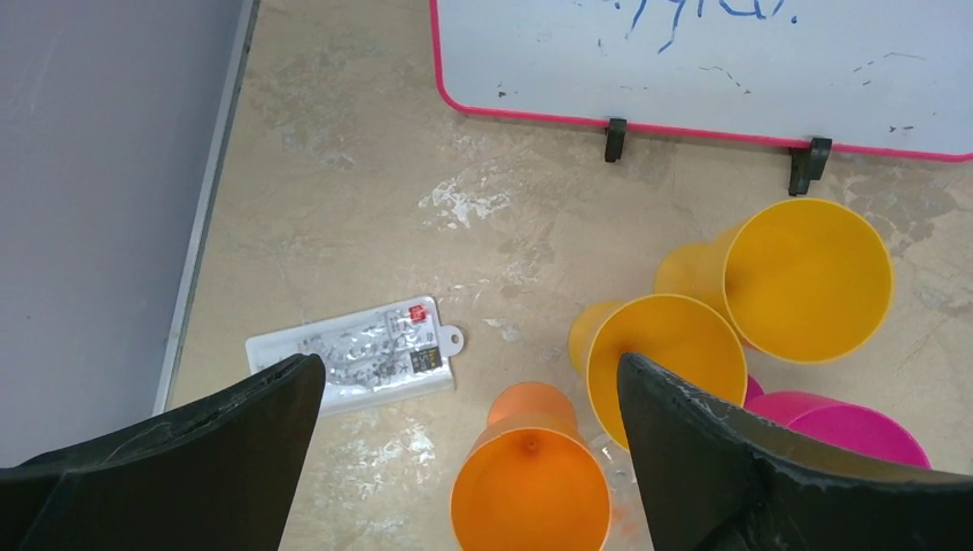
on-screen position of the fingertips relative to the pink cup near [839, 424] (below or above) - above
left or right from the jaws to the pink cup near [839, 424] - right
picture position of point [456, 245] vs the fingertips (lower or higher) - higher
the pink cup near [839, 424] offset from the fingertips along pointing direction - 33 mm
